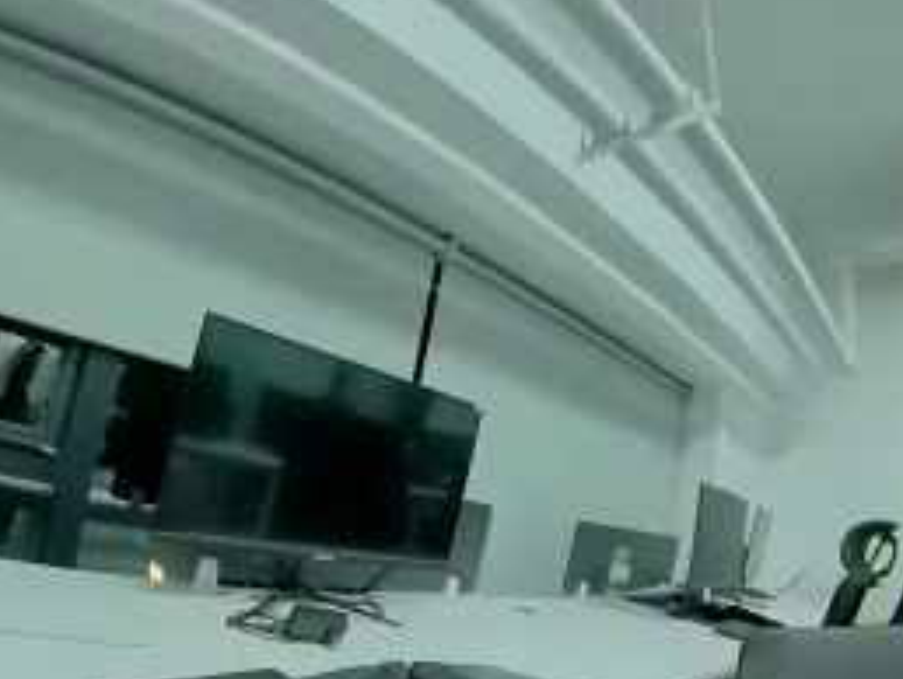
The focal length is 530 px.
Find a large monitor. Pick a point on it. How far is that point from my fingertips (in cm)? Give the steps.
Where the fingertips would meet: at (427, 661), depth: about 11.0 cm
Large monitor: at (309, 453), depth: about 89.3 cm
Forward = object depth - fingertip depth = 89.3 - 11.0 = 78.3 cm
Right of the fingertips: about -14.8 cm
Down from the fingertips: about 0.6 cm
Distance = sqrt(forward^2 + right^2 + down^2) = sqrt(78.3^2 + (-14.8)^2 + 0.6^2) = 79.7 cm
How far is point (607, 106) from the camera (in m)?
1.172
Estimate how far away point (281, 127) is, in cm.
116.5
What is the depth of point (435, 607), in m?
1.156
